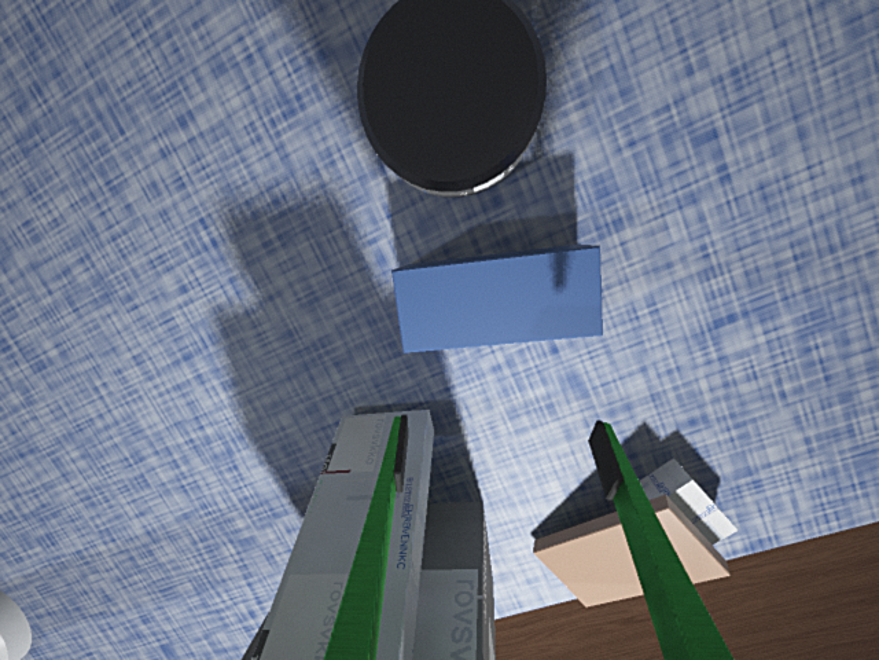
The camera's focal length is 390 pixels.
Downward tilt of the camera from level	75°
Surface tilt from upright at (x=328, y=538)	20°
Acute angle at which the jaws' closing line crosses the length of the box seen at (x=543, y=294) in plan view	8°
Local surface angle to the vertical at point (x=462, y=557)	0°
